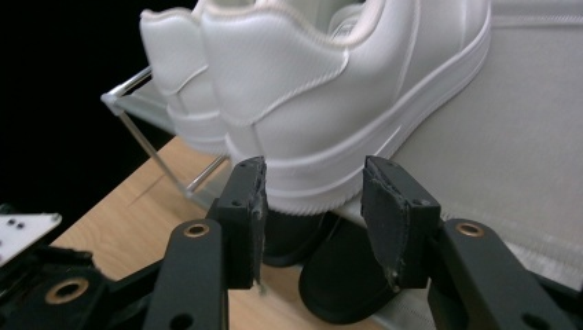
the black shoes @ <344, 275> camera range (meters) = 0.303
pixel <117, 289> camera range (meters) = 0.061
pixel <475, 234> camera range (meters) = 0.066
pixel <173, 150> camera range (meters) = 0.592
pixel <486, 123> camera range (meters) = 0.196
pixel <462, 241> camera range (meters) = 0.064
